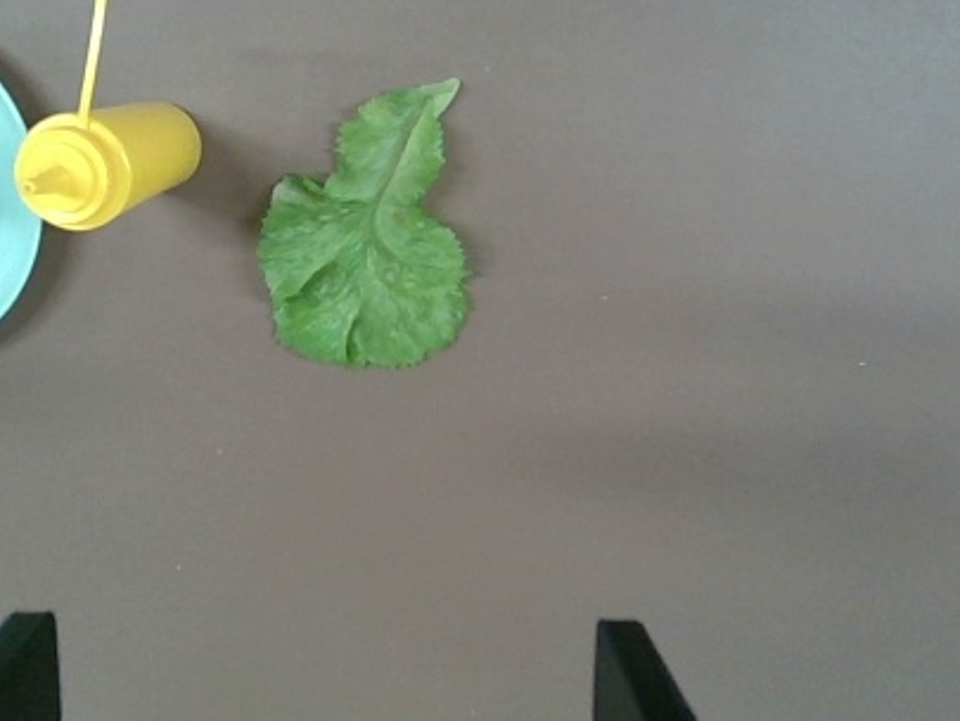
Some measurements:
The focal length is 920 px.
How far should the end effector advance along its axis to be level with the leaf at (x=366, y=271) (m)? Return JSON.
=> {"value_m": 0.357}
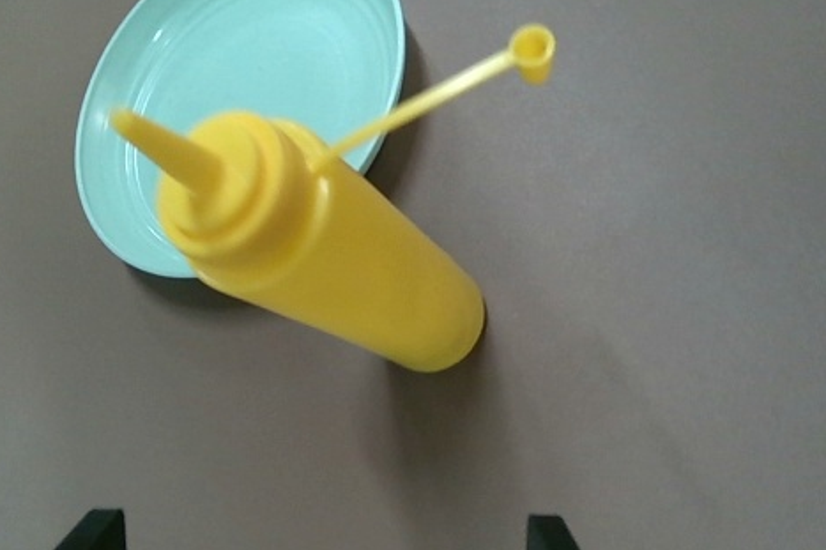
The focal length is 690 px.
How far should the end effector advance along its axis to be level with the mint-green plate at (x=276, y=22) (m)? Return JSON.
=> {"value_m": 0.231}
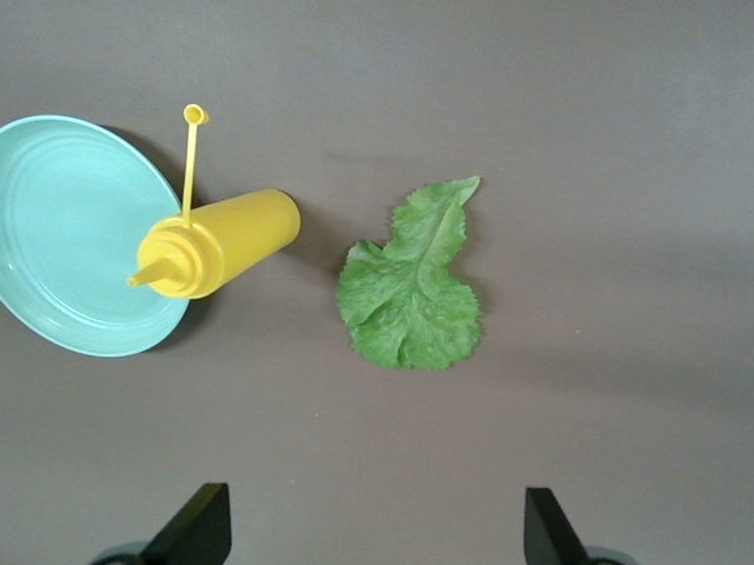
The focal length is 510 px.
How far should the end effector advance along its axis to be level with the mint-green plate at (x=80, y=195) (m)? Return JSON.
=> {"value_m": 0.271}
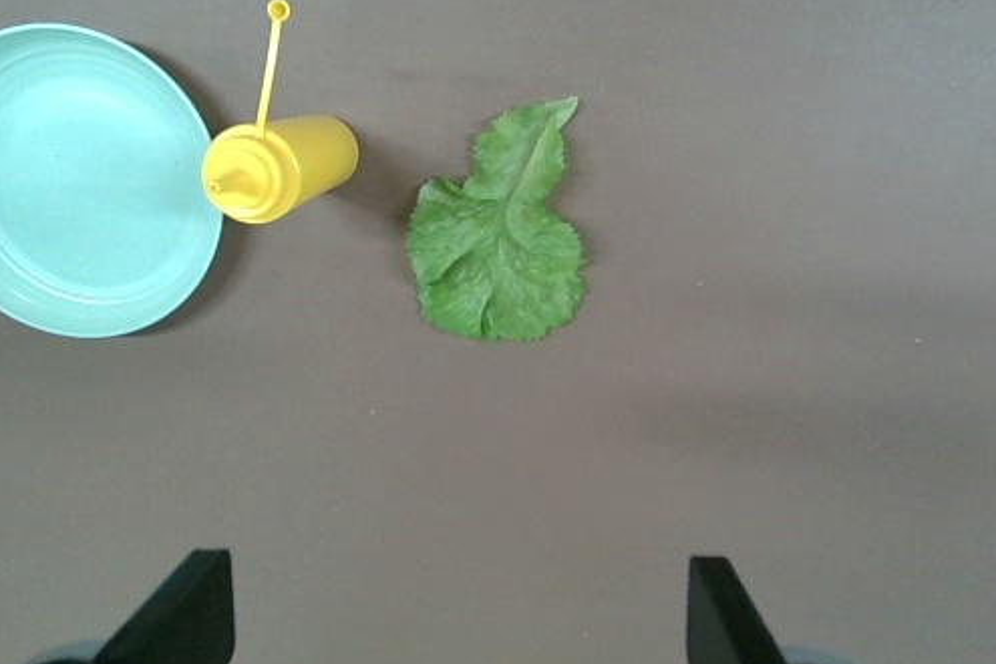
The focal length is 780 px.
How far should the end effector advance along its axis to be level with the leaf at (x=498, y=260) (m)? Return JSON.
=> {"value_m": 0.356}
